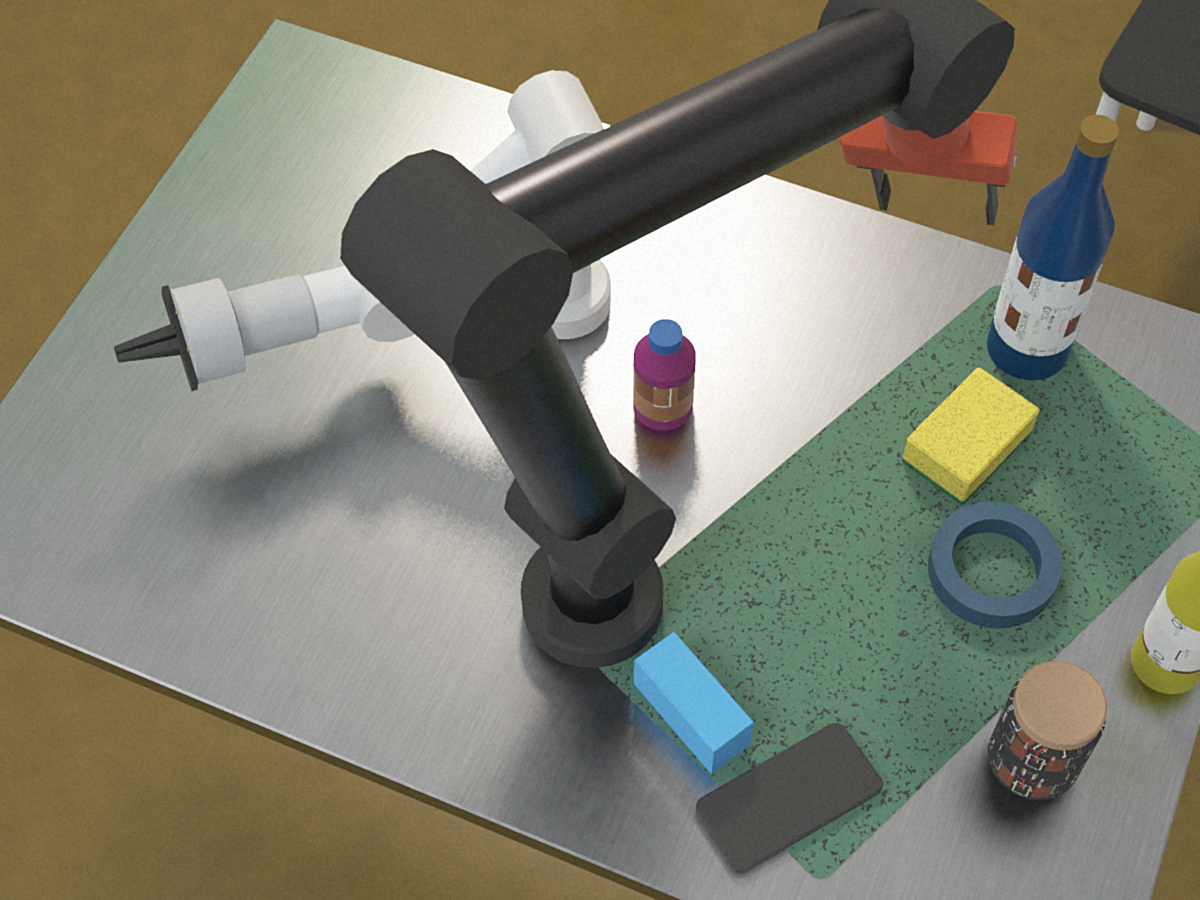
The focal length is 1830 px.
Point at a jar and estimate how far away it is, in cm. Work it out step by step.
Location: (1047, 730)
Edges: (1003, 708), (1091, 752)
Span in pixels = sqrt((1091 - 1003)**2 + (752 - 708)**2) = 98 px
Physical span ~ 7.2 cm
Distance = focal length * physical span / span in pixels = 1830 * 7.2 / 98 = 134.4 cm
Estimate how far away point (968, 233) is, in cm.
291.3
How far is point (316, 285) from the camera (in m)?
1.580
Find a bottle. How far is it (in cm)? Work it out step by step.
Location: (1055, 261)
Edges: (1018, 232), (1102, 260)
Span in pixels = sqrt((1102 - 1018)**2 + (260 - 232)**2) = 89 px
Physical span ~ 7.4 cm
Distance = focal length * physical span / span in pixels = 1830 * 7.4 / 89 = 152.2 cm
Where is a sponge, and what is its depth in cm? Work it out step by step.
Location: (970, 435)
Edges: (927, 480), (1012, 390)
Span in pixels = sqrt((1012 - 927)**2 + (480 - 390)**2) = 124 px
Physical span ~ 11.2 cm
Distance = focal length * physical span / span in pixels = 1830 * 11.2 / 124 = 165.3 cm
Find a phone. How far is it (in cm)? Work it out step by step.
Location: (788, 797)
Edges: (713, 840), (862, 753)
Span in pixels = sqrt((862 - 713)**2 + (840 - 753)**2) = 173 px
Physical span ~ 14.3 cm
Distance = focal length * physical span / span in pixels = 1830 * 14.3 / 173 = 151.3 cm
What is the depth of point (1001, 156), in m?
1.375
